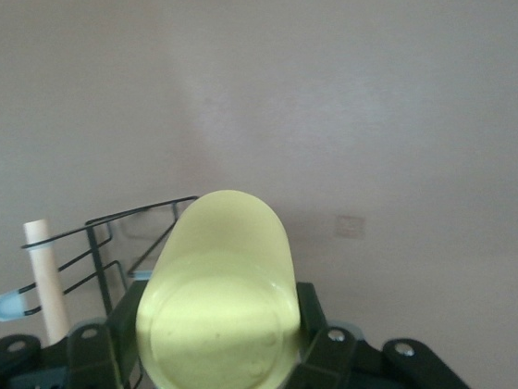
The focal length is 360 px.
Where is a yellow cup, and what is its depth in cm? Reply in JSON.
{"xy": [219, 319], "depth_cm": 12.1}
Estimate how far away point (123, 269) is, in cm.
40.2
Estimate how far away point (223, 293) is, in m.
0.12
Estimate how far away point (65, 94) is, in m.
0.41
